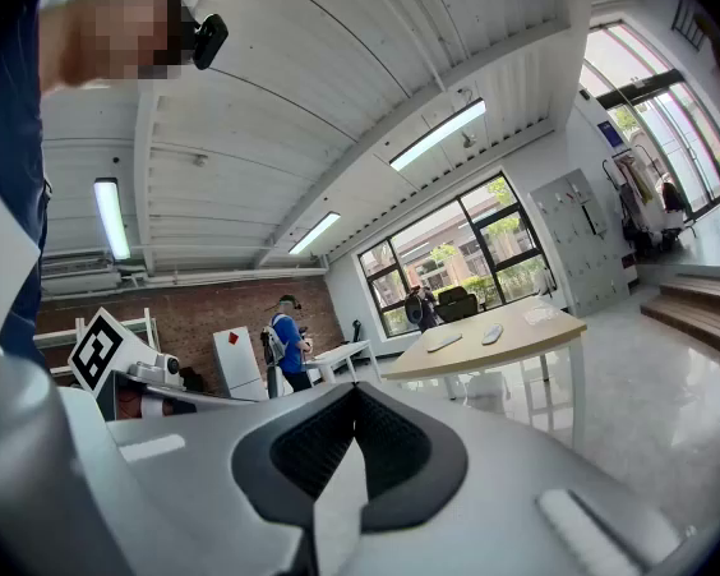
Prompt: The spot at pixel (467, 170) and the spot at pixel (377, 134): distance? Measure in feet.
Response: ~6.3 ft

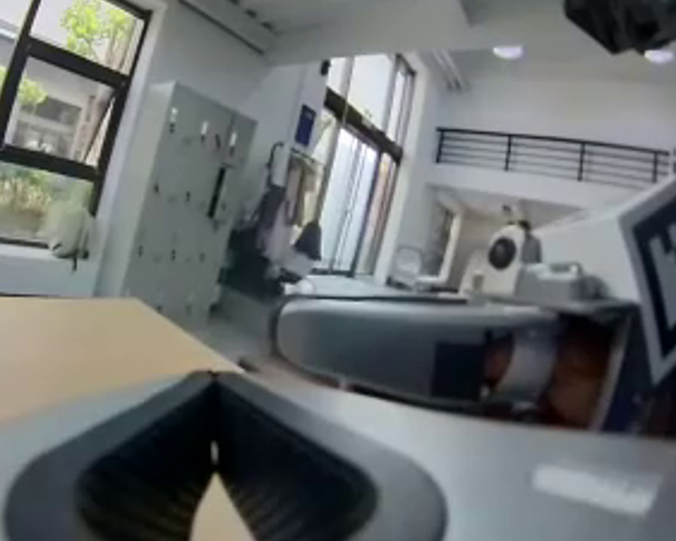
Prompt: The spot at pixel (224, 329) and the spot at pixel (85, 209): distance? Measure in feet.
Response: ~4.9 ft

